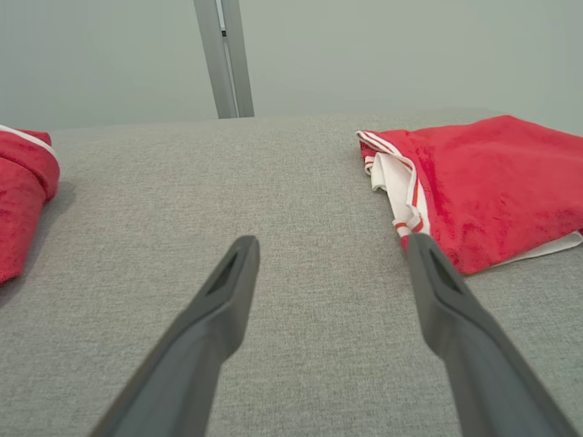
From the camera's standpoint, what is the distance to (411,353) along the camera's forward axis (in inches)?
7.40

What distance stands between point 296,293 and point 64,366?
0.127 m

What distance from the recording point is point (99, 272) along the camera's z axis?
24.3cm

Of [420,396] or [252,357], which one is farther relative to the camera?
[252,357]

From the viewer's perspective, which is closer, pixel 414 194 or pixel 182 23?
pixel 414 194

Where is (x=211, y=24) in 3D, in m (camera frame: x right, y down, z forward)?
(-0.145, -0.351, 0.670)

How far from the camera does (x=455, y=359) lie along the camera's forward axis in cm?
7.3

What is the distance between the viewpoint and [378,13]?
653 millimetres

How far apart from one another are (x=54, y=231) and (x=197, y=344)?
0.260 metres

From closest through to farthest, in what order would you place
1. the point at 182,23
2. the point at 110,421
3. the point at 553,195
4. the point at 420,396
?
the point at 110,421 → the point at 420,396 → the point at 553,195 → the point at 182,23

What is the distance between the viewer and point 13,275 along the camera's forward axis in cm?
23.1

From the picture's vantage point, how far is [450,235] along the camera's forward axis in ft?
0.721

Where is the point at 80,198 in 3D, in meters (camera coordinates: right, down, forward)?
(-0.174, -0.016, 0.313)

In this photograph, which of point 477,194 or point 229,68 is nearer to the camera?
point 477,194

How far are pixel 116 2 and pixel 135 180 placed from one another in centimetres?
49.4

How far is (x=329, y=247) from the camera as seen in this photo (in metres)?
0.248

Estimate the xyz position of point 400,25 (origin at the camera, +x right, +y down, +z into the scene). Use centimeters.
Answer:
(20.2, -35.8, 66.4)

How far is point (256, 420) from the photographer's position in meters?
0.171

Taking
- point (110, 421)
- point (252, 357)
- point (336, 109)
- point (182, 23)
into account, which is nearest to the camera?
point (110, 421)

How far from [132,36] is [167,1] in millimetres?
93

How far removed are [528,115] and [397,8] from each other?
0.376m

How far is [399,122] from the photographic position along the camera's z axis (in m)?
0.429

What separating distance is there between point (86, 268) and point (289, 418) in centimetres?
16.4
